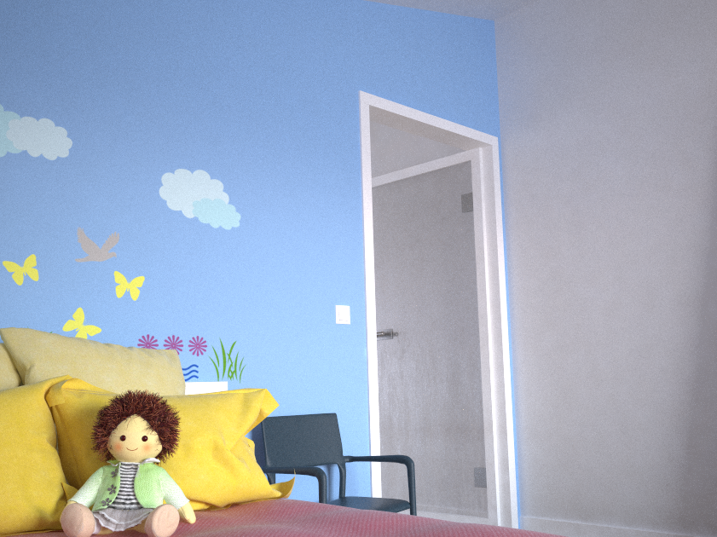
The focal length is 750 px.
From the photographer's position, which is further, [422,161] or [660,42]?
[422,161]

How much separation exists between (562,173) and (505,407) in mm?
1259

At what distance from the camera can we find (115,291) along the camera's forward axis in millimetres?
2587

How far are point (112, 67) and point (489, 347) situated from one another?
7.62ft

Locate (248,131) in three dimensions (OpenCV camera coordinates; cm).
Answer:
(-44, -54, 306)

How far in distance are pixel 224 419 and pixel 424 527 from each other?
2.24 feet

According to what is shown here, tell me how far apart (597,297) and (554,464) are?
88cm

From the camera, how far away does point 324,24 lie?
343 cm

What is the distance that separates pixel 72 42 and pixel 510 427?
271cm

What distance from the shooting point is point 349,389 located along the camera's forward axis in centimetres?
322

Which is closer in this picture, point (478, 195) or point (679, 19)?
point (679, 19)

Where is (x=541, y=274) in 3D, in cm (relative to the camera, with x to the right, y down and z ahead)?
(96, 3, 394)

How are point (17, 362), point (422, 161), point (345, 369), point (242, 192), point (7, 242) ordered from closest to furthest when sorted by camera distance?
point (17, 362) < point (7, 242) < point (242, 192) < point (345, 369) < point (422, 161)

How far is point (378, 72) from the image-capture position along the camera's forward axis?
3624 mm

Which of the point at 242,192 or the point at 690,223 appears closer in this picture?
the point at 242,192

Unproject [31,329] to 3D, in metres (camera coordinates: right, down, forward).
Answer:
(-0.92, 0.17, 2.17)

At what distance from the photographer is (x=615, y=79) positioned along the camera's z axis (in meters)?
3.72

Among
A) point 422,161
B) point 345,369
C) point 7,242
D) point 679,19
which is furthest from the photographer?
point 422,161

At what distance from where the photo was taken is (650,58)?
359cm

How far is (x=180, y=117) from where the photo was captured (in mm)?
2856

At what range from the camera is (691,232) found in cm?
336

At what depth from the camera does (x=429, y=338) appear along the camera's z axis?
4306mm

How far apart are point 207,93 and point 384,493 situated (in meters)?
2.59
